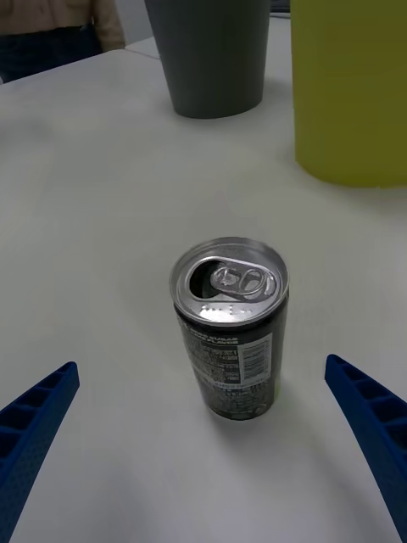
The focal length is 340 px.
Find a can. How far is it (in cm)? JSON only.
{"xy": [230, 327], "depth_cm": 13.0}
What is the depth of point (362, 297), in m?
0.252
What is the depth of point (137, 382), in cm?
22.4
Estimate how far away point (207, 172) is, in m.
0.412
